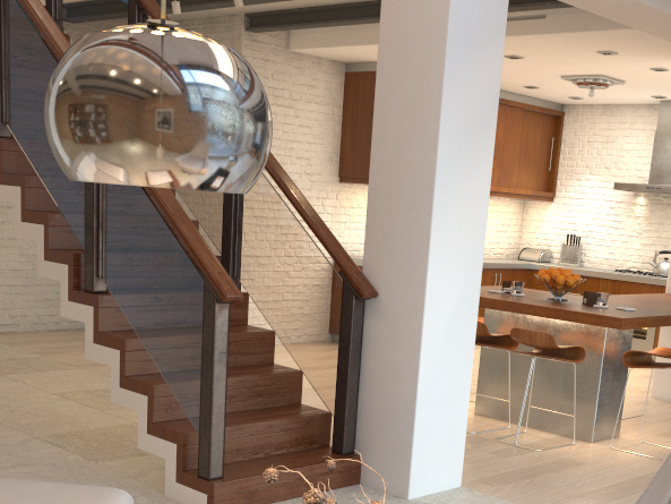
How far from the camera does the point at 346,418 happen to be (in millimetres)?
5192

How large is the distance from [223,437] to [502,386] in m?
3.05

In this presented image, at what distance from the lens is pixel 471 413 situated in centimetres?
729

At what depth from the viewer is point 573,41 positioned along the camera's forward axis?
800cm

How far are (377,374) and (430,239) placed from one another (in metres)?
0.77

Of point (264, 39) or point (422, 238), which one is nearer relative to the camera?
point (422, 238)

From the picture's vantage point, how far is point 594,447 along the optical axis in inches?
253

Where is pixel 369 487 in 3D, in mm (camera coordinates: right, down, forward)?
(178, 1251, 5172)

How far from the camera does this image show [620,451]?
21.0 ft

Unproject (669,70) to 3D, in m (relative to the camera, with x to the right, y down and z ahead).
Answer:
(2.96, -1.58, 9.06)

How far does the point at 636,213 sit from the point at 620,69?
113 inches

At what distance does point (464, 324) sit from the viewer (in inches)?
204

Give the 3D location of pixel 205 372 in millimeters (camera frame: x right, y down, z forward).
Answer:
(-603, 553, 4579)

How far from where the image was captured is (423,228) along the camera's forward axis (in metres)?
4.95

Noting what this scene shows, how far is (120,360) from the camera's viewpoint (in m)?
5.06

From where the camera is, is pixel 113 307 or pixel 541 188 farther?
pixel 541 188

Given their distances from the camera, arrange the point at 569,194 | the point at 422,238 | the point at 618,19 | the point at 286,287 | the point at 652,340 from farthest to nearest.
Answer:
the point at 569,194
the point at 652,340
the point at 618,19
the point at 286,287
the point at 422,238

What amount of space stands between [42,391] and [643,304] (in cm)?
439

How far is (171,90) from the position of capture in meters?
1.35

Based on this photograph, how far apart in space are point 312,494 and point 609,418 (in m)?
5.09

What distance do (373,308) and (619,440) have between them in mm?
2573

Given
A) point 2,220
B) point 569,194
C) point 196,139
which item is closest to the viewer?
point 196,139

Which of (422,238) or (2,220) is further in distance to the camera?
(2,220)
